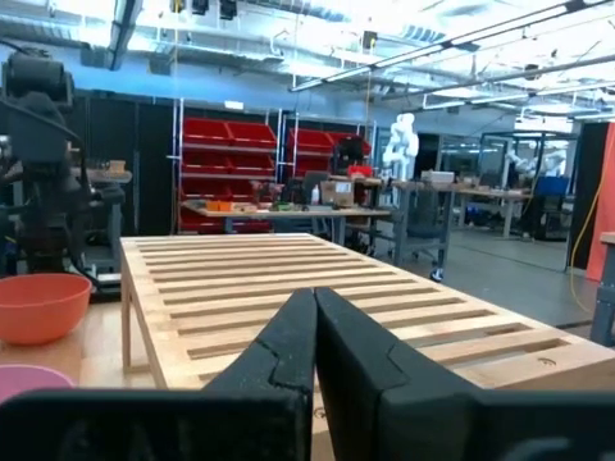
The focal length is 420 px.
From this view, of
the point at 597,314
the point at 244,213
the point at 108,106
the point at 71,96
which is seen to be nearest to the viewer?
the point at 71,96

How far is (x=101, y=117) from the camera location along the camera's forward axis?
3.40 meters

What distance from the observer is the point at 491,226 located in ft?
16.55

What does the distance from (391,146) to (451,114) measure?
8.201ft

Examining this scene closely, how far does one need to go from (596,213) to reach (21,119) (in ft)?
14.33

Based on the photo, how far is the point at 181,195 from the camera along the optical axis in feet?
11.49

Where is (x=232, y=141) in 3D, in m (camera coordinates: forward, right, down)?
(3.555, -0.654, -0.769)

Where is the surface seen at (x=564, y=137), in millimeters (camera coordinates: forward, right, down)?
(4824, 2836, -1031)

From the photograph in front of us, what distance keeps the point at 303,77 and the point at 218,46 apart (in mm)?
1042

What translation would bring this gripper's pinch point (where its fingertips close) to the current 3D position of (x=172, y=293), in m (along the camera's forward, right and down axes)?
(0.196, -0.104, 0.029)

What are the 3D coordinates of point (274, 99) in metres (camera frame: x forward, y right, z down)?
(4.924, -0.398, -1.559)

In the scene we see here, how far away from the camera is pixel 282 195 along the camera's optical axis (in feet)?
10.79

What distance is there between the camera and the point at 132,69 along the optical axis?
460.2 cm

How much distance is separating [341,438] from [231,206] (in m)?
2.78

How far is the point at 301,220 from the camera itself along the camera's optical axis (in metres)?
3.12

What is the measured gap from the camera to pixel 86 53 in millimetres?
4490

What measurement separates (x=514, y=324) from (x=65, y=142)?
48.3cm

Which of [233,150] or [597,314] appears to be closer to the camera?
[597,314]

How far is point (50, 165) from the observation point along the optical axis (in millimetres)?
480

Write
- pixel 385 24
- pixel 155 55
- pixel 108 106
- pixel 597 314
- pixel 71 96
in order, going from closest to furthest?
1. pixel 71 96
2. pixel 597 314
3. pixel 108 106
4. pixel 385 24
5. pixel 155 55

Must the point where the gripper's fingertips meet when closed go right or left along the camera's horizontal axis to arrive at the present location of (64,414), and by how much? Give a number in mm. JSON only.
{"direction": "left", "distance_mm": 22}

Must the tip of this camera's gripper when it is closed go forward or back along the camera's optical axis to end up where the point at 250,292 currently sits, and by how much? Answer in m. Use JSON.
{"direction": "forward", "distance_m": 0.209}

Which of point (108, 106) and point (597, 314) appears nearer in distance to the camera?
point (597, 314)

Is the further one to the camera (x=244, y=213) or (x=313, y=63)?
(x=313, y=63)

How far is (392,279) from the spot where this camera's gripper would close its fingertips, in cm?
27.6

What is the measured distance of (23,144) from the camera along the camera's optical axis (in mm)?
434

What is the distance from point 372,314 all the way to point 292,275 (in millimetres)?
106
